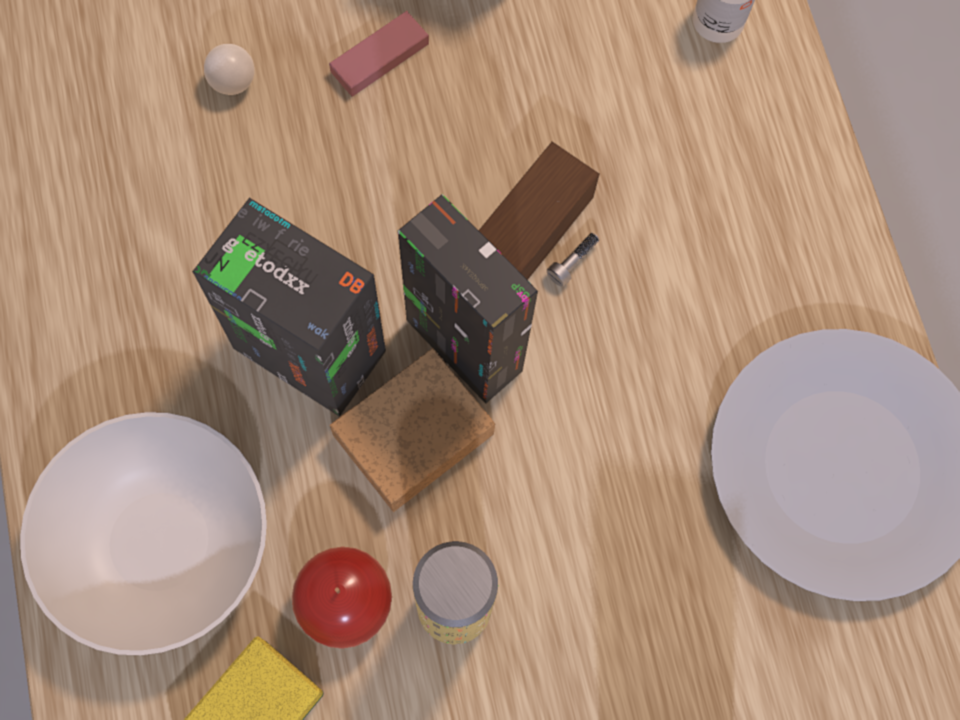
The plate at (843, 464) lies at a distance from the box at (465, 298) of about 0.338 m.
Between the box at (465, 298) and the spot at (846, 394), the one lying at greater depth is the spot at (846, 394).
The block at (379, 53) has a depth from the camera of 1.017 m.
